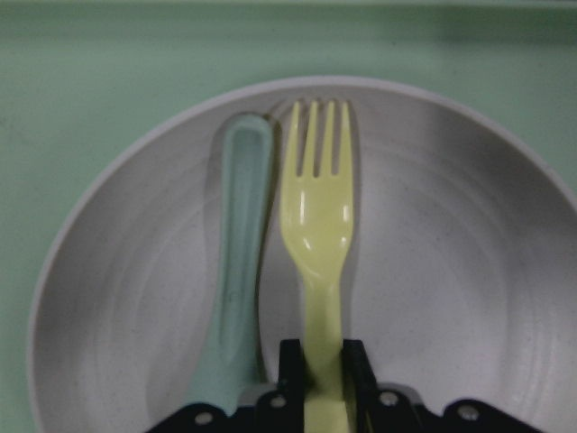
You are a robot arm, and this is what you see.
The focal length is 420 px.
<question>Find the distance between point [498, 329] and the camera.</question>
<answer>16.1cm</answer>
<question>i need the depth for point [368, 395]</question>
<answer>11.8cm</answer>
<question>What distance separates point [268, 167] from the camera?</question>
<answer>14.1cm</answer>
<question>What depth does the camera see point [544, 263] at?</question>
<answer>14.6cm</answer>
